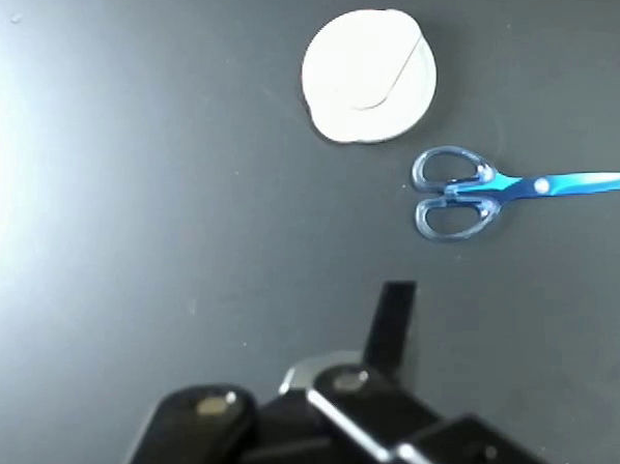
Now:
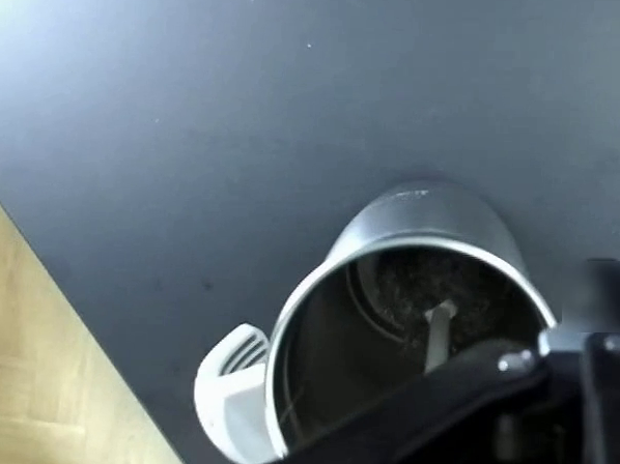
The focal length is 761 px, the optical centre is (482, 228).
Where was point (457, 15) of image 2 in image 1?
[368, 300]
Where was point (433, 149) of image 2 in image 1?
hidden
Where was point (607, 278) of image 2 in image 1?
on the gripper
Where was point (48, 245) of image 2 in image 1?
out of view
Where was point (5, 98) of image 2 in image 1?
out of view
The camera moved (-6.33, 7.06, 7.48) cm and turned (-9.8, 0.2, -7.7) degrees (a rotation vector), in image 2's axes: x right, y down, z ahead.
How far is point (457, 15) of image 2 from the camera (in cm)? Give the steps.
Same point in image 1: (368, 300)
Lens distortion: small
With the camera's turn undone = (368, 300) rotated by (9.8, -0.2, 7.7) degrees = (365, 154)
Shift in y = 154 − 15 = 139 px
Pixels from centre = 154 − 228 = -74 px
Depth = (focal length × move down − pixels from centre × move ahead) / shift = (761 × 7.06 − (-74) × 7.48) / 139 = (5372.66 − (-553.52)) / 139 = 5926.18 / 139 = 42.6 cm
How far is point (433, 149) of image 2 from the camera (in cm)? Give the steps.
Same point in image 1: hidden, so can't triangulate
Depth ≈ 43.4 cm
